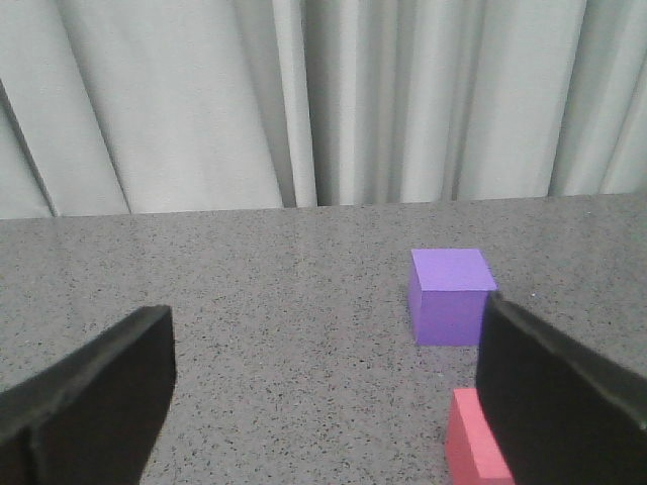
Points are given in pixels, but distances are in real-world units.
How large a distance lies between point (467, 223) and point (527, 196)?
0.382 ft

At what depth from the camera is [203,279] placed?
51.5cm

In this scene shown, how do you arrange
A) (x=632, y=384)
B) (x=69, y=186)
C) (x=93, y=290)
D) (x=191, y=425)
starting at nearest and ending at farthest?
(x=632, y=384) < (x=191, y=425) < (x=93, y=290) < (x=69, y=186)

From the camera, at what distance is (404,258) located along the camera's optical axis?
0.54 metres

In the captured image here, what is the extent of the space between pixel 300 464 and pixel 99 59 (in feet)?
1.56

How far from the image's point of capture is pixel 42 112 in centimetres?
55.9

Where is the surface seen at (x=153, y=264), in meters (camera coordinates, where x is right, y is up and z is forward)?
(-0.186, -0.048, 0.541)

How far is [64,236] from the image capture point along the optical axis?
0.59m

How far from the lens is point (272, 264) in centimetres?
53.5

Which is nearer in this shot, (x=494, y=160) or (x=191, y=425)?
(x=191, y=425)

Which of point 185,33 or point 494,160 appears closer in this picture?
point 185,33

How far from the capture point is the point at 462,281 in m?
0.40

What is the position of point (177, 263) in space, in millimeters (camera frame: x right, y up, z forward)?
(-160, -47, 541)

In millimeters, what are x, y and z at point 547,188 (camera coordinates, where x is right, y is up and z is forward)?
(295, 42, 659)

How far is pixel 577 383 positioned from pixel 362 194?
593mm

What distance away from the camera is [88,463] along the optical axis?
72mm

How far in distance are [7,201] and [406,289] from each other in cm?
50.3

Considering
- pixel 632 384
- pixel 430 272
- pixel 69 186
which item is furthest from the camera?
pixel 69 186

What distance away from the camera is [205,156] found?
0.61 m

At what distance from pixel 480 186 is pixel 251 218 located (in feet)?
1.01

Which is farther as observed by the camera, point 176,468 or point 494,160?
point 494,160

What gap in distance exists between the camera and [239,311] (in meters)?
0.47

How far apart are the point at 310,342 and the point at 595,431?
0.37m
